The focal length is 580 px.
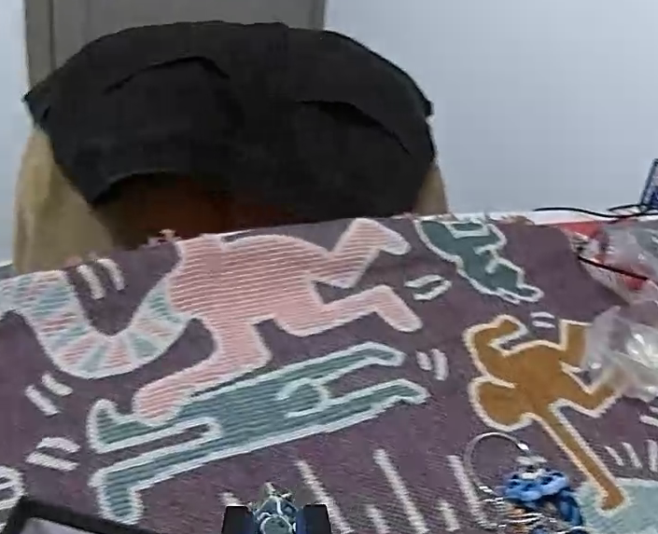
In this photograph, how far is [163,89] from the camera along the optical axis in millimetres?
580

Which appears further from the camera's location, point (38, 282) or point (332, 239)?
point (332, 239)

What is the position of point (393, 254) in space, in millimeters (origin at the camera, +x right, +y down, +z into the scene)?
(56, -11, 503)

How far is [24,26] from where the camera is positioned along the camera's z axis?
1.268 m

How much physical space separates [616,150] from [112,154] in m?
0.863

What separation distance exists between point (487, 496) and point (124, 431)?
221mm

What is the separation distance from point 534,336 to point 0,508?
0.413 m

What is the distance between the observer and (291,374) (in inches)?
14.90

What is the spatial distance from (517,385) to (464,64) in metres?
1.041

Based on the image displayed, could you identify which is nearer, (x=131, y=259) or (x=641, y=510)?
(x=641, y=510)

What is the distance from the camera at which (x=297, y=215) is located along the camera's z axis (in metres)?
0.651

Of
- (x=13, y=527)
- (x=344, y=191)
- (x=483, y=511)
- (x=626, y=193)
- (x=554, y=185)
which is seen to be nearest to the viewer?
(x=13, y=527)

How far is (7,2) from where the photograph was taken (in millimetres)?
1213

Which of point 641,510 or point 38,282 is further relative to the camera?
point 38,282

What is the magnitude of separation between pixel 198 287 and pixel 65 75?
339mm

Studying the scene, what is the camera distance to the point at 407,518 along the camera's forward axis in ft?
0.957

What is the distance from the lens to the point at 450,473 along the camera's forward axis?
0.323 meters

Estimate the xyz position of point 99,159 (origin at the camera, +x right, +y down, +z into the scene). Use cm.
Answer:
(-22.0, -11.2, 52.8)

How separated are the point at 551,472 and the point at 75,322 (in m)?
0.345

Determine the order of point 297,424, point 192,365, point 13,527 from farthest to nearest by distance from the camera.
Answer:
point 192,365
point 297,424
point 13,527

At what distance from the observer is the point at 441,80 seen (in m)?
1.337

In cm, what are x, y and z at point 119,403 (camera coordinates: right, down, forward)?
(-13.1, 8.3, 33.4)

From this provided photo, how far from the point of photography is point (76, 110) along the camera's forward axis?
0.544 metres
